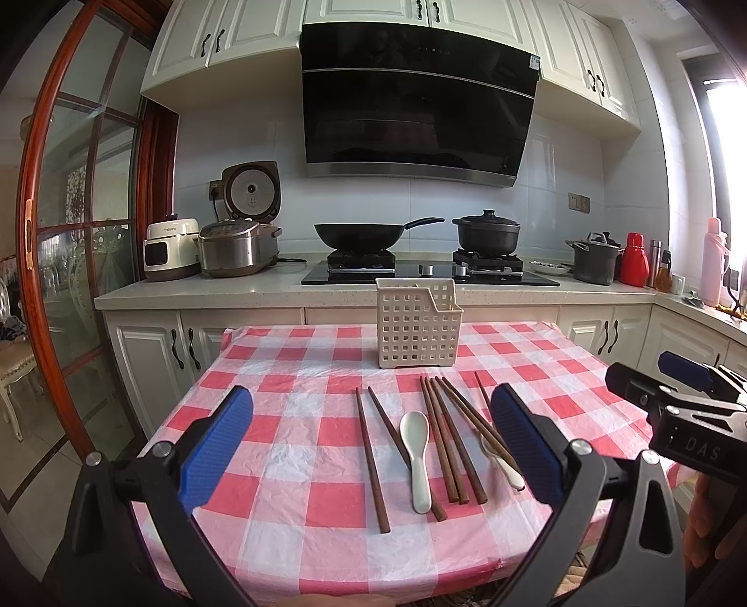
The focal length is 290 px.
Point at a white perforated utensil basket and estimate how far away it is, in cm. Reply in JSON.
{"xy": [417, 322], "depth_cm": 48.2}
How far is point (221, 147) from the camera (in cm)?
107.6
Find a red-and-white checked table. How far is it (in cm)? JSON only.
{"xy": [299, 476], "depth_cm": 26.6}
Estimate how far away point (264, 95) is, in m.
1.01
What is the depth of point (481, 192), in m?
1.20
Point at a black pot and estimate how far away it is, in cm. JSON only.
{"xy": [488, 231], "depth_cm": 88.1}
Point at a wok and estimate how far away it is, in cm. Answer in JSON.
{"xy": [359, 234], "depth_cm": 85.0}
